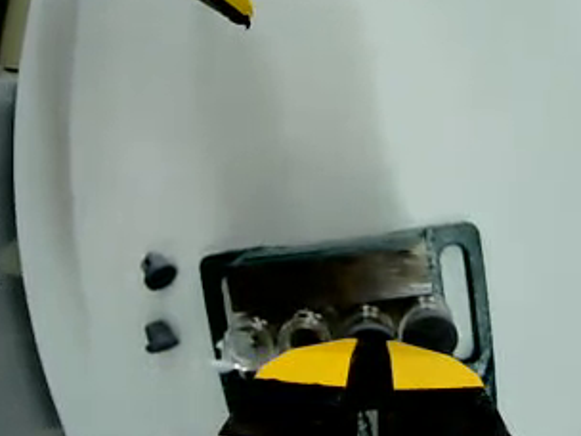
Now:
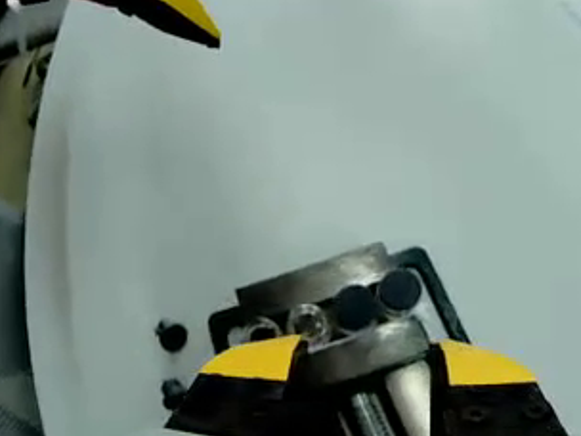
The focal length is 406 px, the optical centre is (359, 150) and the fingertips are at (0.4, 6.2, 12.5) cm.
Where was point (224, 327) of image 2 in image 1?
[216, 274]
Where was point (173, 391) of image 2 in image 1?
[158, 338]
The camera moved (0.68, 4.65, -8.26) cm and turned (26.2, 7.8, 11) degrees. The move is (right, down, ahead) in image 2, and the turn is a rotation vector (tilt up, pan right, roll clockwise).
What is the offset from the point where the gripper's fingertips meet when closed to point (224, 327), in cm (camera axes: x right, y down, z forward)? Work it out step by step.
Same point in image 1: (216, 274)
Lens distortion: large, but it mostly cancels out here
With the camera's turn undone = (216, 274) rotated by (-26.2, -7.8, -11) degrees = (147, 600)
Shift in y = 600 − 327 = 273 px
Pixels from centre = 600 − 150 = 450 px
Depth = (focal length × move down − pixels from centre × move ahead) / shift = (406 × 4.65 − 450 × (-8.26)) / 273 = (1887.9 − (-3717)) / 273 = 5604.9 / 273 = 20.5 cm
Right of the camera ≈ -7.6 cm
Down from the camera ≈ 10.0 cm
From the fingertips = (right, down, depth) − fingertips = (-7.6, 10.0, 20.5) − (0.4, 6.2, 12.5) = (-8.0, 3.8, 8.0) cm
Between the fingers? no
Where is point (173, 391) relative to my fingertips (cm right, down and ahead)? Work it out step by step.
Same point in image 1: (158, 338)
Lens distortion: large, but it mostly cancels out here
With the camera's turn undone = (158, 338) rotated by (-26.2, -7.8, -11) degrees = (44, 775)
Shift in y = 775 − 391 = 384 px
Pixels from centre = 775 − 150 = 625 px
Depth = (focal length × move down − pixels from centre × move ahead) / shift = (406 × 4.65 − 625 × (-8.26)) / 384 = (1887.9 − (-5162.5)) / 384 = 7050.4 / 384 = 18.4 cm
Right of the camera ≈ -10.6 cm
Down from the camera ≈ 13.7 cm
From the fingertips = (right, down, depth) − fingertips = (-10.6, 13.7, 18.4) − (0.4, 6.2, 12.5) = (-11.0, 7.5, 5.9) cm
Between the fingers? no
